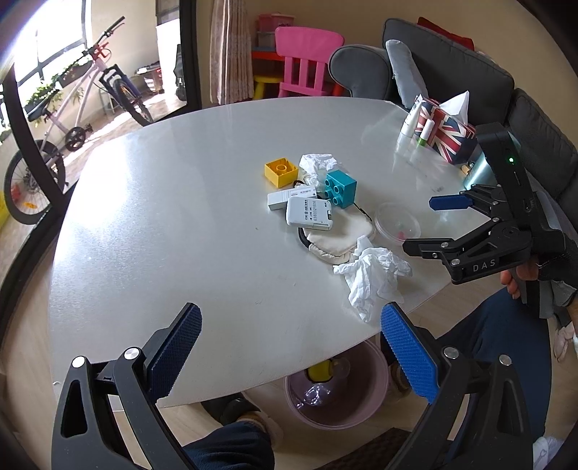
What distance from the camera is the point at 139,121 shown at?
0.997 m

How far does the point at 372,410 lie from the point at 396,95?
933 mm

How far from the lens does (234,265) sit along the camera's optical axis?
0.704ft

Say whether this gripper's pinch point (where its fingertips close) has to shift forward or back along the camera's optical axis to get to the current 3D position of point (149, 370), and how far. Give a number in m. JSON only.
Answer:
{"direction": "back", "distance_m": 0.071}

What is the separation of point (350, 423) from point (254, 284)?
1.152ft

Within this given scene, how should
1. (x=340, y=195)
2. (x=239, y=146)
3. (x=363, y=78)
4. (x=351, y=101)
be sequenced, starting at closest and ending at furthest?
(x=340, y=195), (x=239, y=146), (x=351, y=101), (x=363, y=78)

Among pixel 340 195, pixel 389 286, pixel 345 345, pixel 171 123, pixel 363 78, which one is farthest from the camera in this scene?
pixel 363 78

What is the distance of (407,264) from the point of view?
0.656ft

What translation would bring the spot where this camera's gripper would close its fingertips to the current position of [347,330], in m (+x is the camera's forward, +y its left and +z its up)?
(0.057, -0.051, -0.043)

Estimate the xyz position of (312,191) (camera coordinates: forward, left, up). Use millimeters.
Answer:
(248, -23, 62)

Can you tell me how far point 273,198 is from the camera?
0.254 metres

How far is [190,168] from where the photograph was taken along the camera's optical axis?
294 mm

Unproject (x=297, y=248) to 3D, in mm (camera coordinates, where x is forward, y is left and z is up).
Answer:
(232, -5, -3)

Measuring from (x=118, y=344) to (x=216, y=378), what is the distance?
0.356 feet

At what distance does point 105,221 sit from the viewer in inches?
9.03

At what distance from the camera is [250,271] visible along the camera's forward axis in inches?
8.37

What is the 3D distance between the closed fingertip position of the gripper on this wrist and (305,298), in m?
0.074

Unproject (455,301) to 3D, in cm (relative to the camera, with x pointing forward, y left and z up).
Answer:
(69.3, -65.5, -22.5)

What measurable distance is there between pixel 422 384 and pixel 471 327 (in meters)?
0.305

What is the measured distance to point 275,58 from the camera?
92.7 cm

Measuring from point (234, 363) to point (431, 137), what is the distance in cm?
56.9

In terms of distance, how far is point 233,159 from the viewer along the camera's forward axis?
311mm

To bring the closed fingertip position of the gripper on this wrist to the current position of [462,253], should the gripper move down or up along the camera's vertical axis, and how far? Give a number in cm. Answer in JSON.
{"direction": "up", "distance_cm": 2.8}

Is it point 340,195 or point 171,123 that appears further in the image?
point 171,123

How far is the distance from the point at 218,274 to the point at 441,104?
2.015ft

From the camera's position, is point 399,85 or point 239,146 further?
point 399,85

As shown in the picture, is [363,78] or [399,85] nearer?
[399,85]
